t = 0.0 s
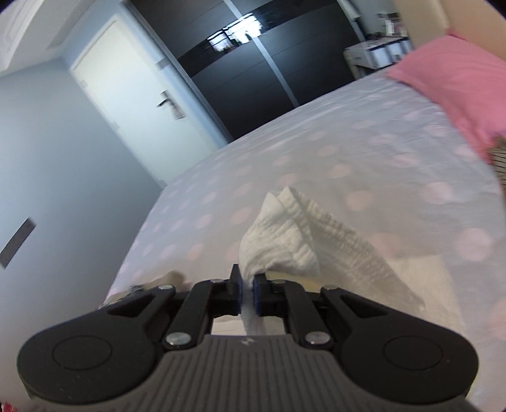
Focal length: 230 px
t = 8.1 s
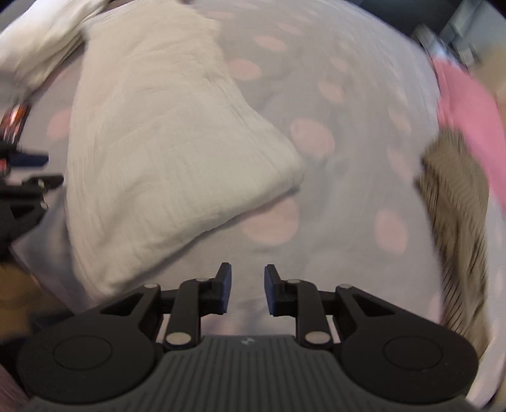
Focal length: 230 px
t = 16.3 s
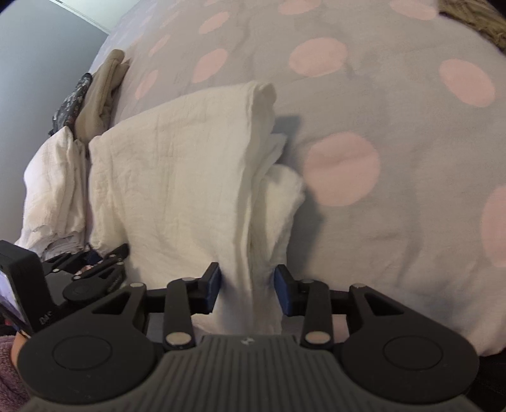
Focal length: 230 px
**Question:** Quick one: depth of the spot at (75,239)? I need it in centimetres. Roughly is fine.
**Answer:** 37 centimeters

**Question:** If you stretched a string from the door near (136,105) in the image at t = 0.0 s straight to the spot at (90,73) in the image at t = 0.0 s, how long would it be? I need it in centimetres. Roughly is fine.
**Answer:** 65 centimeters

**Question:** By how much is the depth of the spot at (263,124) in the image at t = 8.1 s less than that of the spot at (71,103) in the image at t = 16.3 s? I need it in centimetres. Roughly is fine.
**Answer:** 15 centimeters

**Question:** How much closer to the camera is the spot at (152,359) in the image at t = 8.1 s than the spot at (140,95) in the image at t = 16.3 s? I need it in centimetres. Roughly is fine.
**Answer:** 35 centimeters

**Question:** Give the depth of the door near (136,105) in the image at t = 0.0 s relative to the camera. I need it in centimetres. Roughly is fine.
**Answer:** 179 centimeters

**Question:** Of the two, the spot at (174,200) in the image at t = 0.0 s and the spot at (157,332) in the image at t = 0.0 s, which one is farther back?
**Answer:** the spot at (174,200) in the image at t = 0.0 s

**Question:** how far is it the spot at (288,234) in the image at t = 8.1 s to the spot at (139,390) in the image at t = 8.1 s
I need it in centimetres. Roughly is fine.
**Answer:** 23 centimeters

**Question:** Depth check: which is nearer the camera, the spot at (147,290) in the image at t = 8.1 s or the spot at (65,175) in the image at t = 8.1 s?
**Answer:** the spot at (147,290) in the image at t = 8.1 s

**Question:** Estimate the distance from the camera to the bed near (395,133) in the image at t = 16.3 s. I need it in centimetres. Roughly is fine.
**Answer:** 17 centimeters

